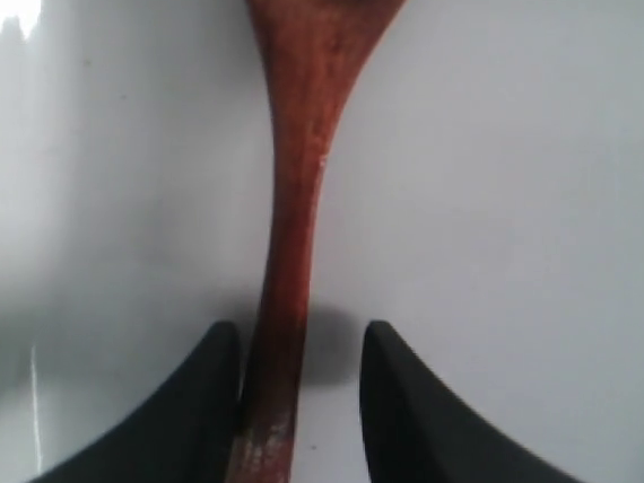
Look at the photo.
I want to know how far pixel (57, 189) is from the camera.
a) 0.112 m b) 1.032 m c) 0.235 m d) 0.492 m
a)

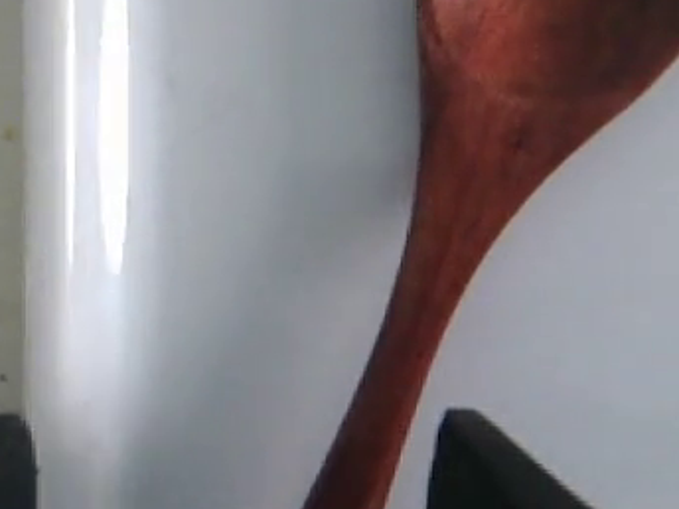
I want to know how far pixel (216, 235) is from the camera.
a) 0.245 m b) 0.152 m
b)

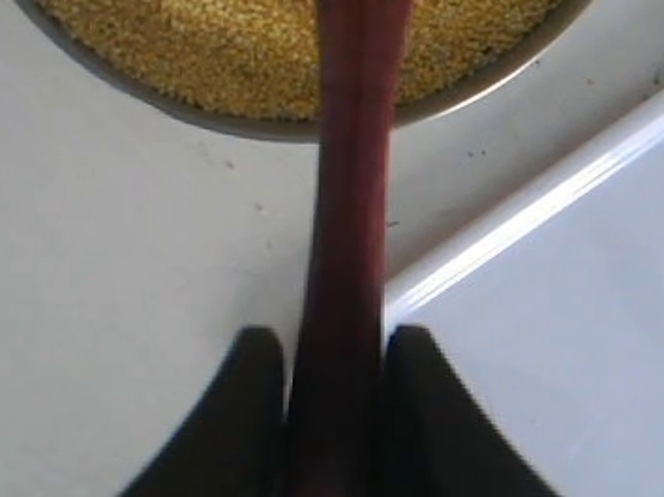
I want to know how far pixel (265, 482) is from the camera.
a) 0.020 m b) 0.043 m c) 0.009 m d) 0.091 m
d)

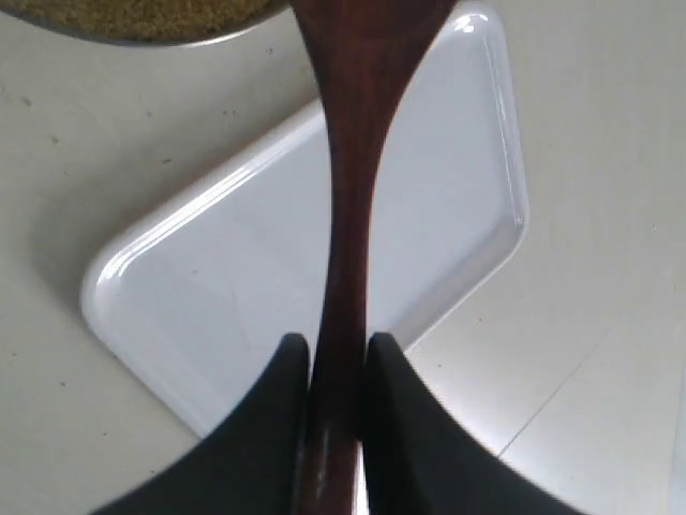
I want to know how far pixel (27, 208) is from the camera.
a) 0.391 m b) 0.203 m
b)

